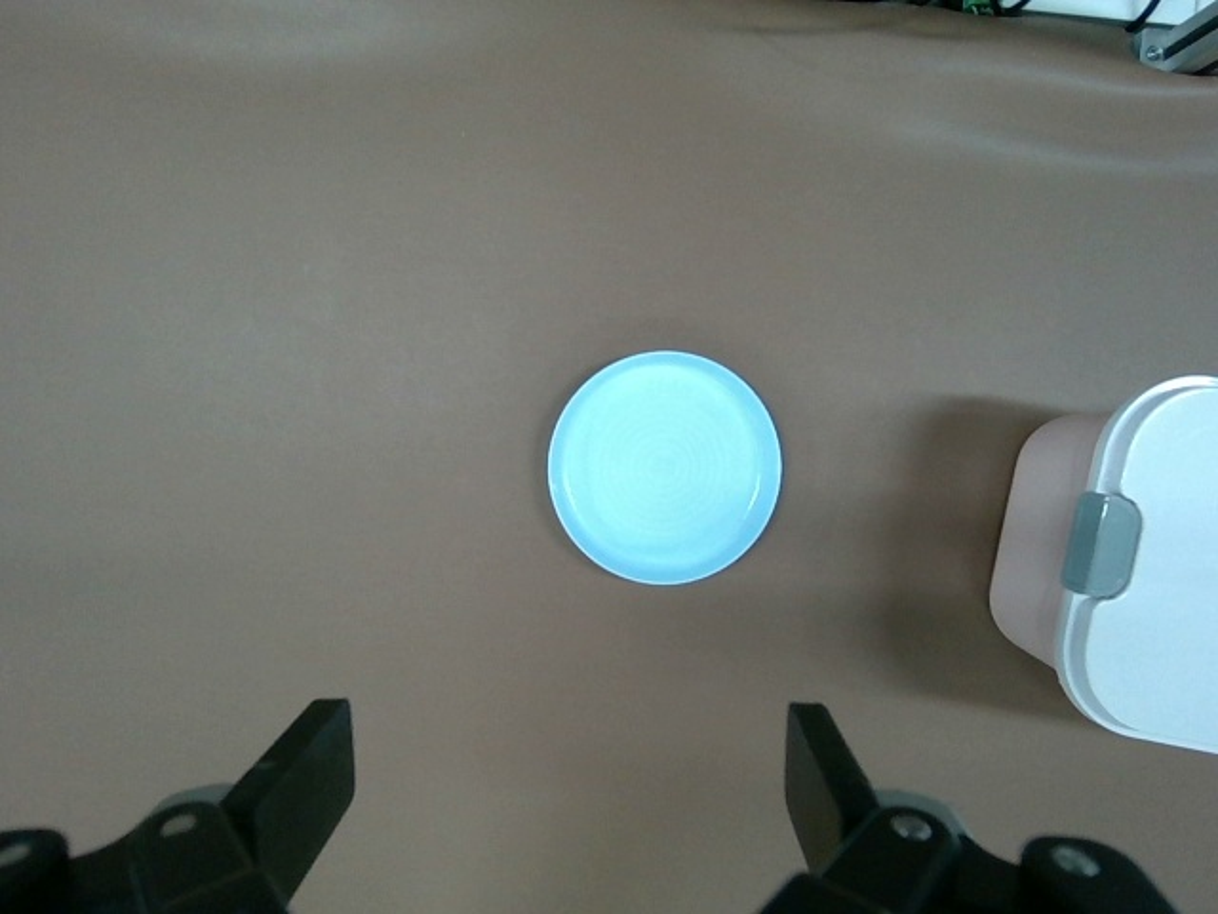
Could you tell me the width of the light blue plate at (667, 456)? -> 18.6 centimetres
